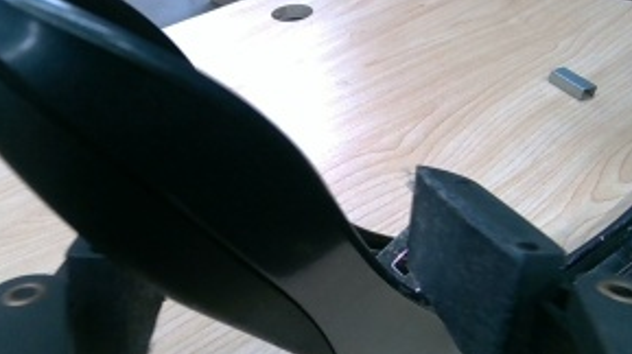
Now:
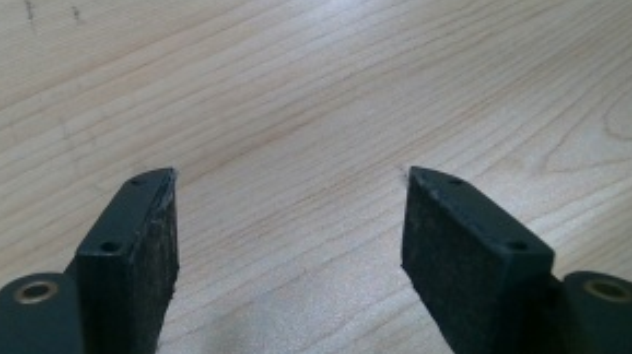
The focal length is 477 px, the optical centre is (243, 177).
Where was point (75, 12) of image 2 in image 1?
hidden
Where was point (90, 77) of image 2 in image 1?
out of view
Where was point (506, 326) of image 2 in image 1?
on the gripper
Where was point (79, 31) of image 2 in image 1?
hidden
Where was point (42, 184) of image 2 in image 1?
out of view
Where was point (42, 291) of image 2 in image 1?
on the gripper
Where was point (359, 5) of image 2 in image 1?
hidden
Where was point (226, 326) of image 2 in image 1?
out of view
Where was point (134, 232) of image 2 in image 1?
on the gripper
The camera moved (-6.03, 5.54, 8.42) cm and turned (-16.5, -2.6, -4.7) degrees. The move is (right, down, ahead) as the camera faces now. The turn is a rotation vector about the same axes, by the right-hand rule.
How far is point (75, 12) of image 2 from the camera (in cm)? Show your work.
In image 1: hidden, so can't triangulate
Estimated depth: about 22.6 cm
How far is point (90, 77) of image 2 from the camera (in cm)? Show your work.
In image 1: out of view, so can't triangulate
Estimated depth: about 20.0 cm
